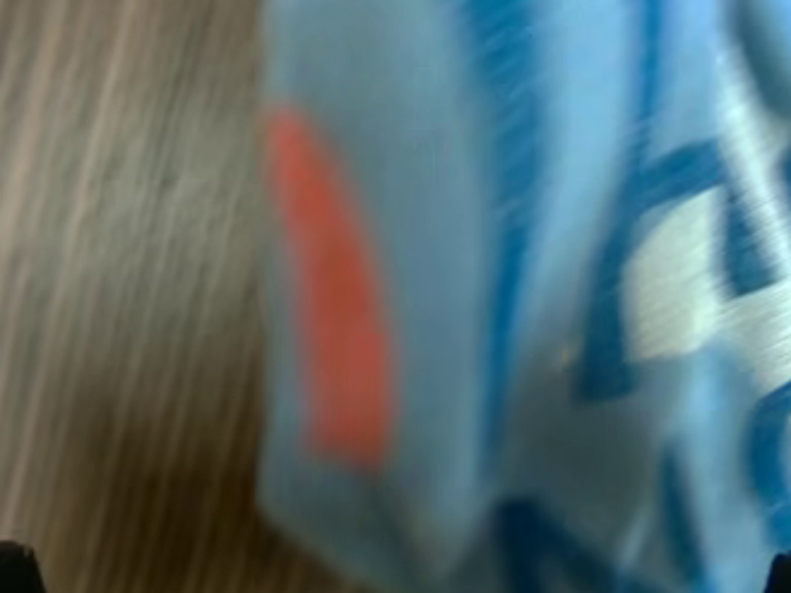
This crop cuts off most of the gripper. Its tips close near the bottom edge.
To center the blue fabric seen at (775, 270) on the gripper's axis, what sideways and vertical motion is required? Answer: Right: 5.1 centimetres, up: 3.1 centimetres
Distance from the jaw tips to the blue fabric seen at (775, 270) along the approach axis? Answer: 2.7 centimetres
